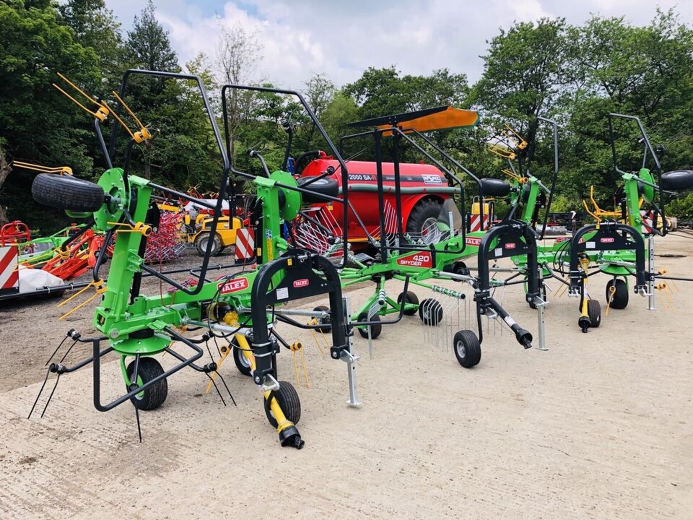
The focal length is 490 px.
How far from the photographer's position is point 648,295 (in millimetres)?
5496

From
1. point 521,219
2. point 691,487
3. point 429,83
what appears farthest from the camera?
point 429,83

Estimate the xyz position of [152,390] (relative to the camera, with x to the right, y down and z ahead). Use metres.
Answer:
(-1.33, 0.89, 3.34)

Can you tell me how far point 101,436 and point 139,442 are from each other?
299 mm

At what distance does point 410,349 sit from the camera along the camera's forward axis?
15.8 ft

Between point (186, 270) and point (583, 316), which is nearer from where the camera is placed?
point (186, 270)

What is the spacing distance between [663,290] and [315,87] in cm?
2748

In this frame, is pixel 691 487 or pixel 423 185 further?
pixel 423 185

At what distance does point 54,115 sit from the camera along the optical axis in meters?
15.6

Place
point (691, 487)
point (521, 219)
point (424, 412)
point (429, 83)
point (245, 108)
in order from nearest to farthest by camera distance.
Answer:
point (691, 487), point (424, 412), point (521, 219), point (245, 108), point (429, 83)

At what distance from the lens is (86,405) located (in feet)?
11.6

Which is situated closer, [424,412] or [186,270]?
[424,412]

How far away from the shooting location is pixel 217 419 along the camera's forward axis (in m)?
3.29

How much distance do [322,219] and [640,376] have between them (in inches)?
213

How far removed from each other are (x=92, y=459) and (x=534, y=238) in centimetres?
394

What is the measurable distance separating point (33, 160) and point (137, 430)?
17.1 meters

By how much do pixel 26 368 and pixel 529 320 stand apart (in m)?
5.33

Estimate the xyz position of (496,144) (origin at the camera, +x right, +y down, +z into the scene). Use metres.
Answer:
(1.83, -1.41, 6.00)

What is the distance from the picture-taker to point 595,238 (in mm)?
5512

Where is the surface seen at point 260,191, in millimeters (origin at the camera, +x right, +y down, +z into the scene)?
(-604, -485, 3453)

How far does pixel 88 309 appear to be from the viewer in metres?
6.82

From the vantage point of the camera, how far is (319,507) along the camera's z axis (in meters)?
2.29

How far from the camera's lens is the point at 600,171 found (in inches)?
817
